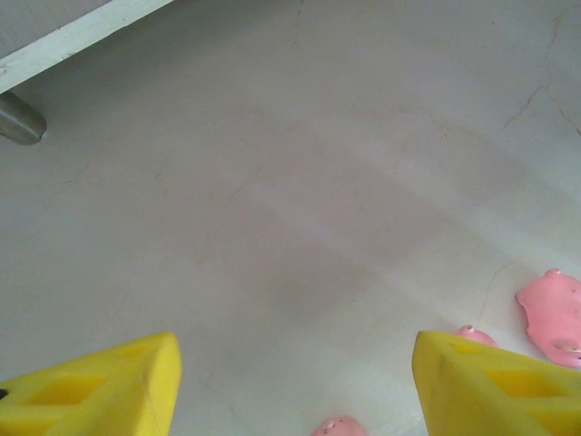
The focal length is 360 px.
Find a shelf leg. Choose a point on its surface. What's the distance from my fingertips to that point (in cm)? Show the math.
Where the fingertips would meet: at (297, 350), depth ≈ 9.4 cm
Shelf leg: at (18, 118), depth ≈ 19.5 cm
Forward = object depth - fingertip depth = 19.5 - 9.4 = 10.1 cm
Right of the fingertips ≈ -15.2 cm
Down from the fingertips ≈ -8.9 cm
Distance = √(forward² + right² + down²) = √(10.1² + (-15.2)² + (-8.9)²) = 20.3 cm
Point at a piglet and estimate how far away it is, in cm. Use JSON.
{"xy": [554, 318], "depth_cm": 17.1}
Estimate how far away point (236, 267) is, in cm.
19.8
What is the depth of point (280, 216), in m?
0.20
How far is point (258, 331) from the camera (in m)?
0.19
